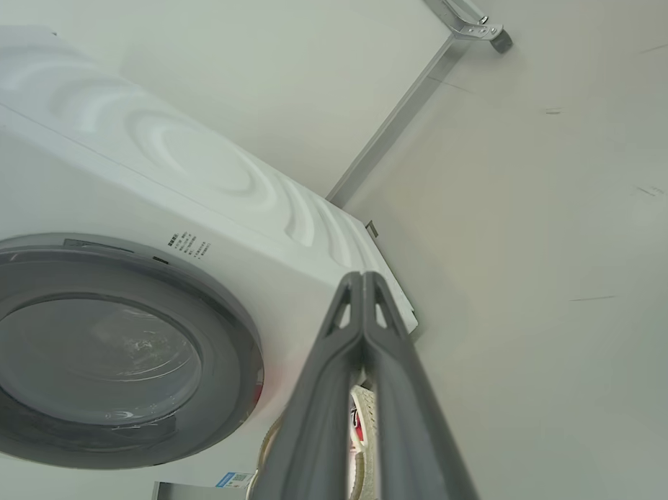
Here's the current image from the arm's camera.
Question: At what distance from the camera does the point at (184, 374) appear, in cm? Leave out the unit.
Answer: 63.7

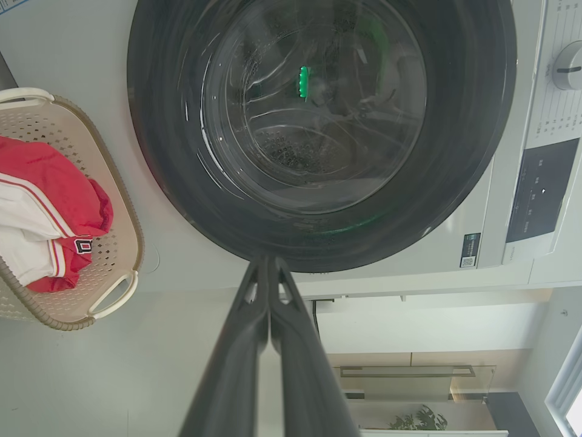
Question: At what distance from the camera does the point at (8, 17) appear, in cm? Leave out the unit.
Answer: 37.2

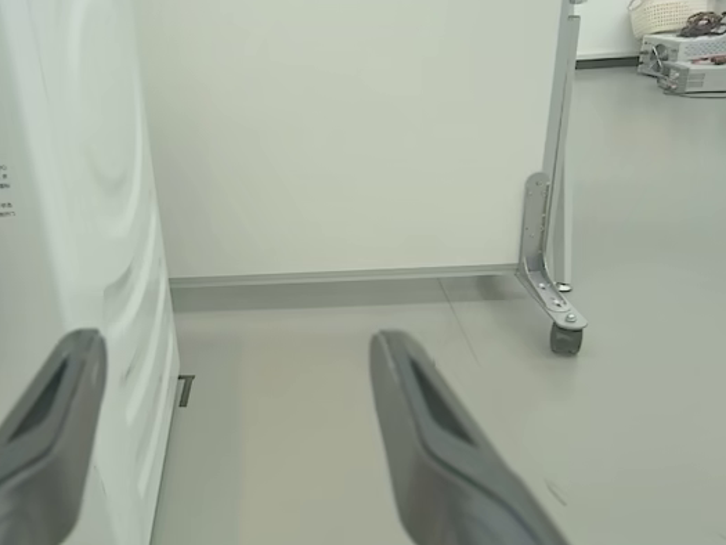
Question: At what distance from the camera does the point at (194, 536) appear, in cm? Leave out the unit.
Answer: 72.1

